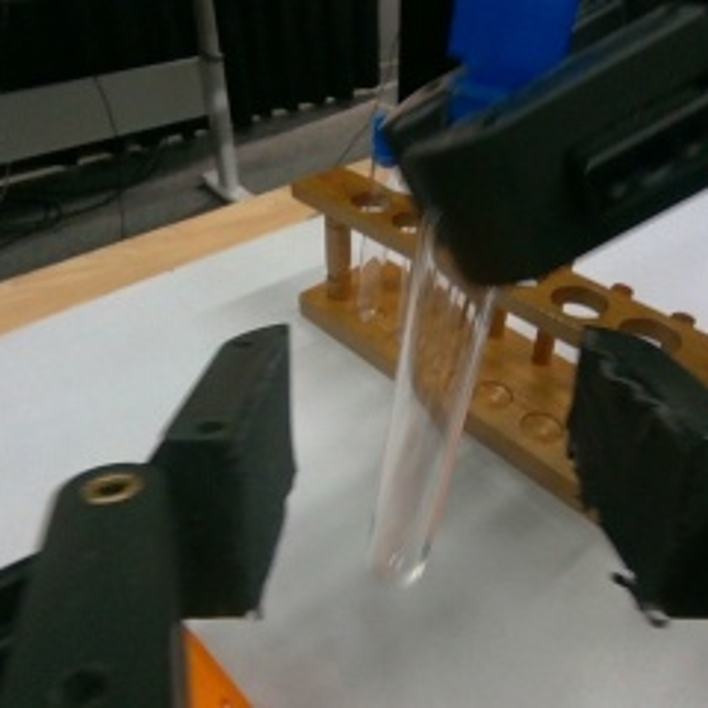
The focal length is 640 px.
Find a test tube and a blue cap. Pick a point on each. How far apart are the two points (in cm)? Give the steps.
Test tube: pixel (449, 302), depth ≈ 10.1 cm
Blue cap: pixel (511, 33), depth ≈ 8.3 cm
Offset in the image plane ≈ 3.4 cm
Depth offset = 10.1 - 8.3 = 1.8 cm
Straight-line distance = √(offset in the image plane² + depth offset²) = √(3.4² + 1.8²) = 3.8 cm
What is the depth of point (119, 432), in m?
0.313
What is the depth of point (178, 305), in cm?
39.9
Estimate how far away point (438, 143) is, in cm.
8.4
